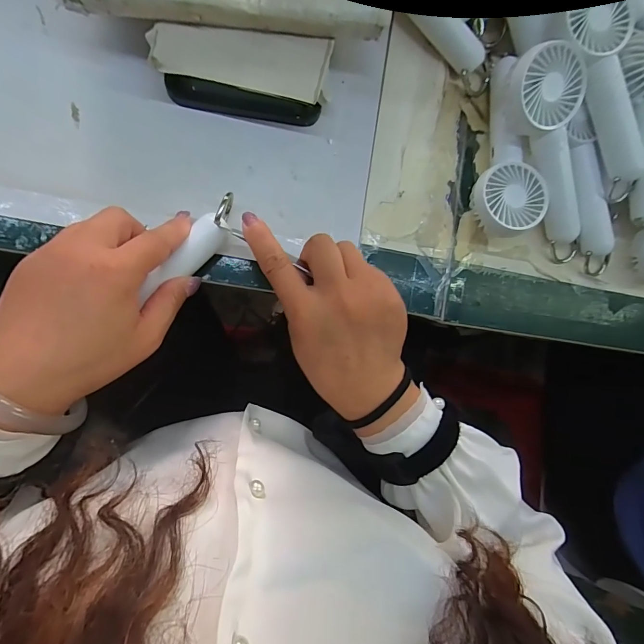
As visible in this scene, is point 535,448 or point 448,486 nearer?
point 448,486

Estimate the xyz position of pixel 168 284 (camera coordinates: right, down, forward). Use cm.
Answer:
(-10.4, -2.6, 25.5)

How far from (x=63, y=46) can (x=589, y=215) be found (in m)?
0.435

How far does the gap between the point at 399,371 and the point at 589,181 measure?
0.234m

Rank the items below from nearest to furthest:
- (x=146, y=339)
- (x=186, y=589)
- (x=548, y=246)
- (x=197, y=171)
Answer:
(x=186, y=589), (x=146, y=339), (x=197, y=171), (x=548, y=246)

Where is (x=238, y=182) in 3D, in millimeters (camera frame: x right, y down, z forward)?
(-66, -109, 295)

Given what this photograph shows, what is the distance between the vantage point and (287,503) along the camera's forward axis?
213 mm

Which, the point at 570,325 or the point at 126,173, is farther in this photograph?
the point at 570,325

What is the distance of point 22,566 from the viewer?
0.147 metres

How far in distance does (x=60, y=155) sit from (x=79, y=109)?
0.037m

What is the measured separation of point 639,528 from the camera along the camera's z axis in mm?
453

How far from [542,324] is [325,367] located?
0.216m

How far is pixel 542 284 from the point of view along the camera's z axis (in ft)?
1.095

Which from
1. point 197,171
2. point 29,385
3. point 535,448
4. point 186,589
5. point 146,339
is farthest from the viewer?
point 535,448

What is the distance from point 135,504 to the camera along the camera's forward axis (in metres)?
0.180

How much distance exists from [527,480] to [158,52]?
745 mm

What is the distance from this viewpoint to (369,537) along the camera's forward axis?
20.3cm

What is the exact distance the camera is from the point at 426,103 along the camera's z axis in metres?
0.315

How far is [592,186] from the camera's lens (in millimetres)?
315

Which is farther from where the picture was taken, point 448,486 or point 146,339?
point 448,486

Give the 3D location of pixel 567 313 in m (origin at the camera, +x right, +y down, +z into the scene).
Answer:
(0.220, -0.008, 0.337)

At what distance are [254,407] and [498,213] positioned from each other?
0.249 meters

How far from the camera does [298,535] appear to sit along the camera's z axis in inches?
7.79
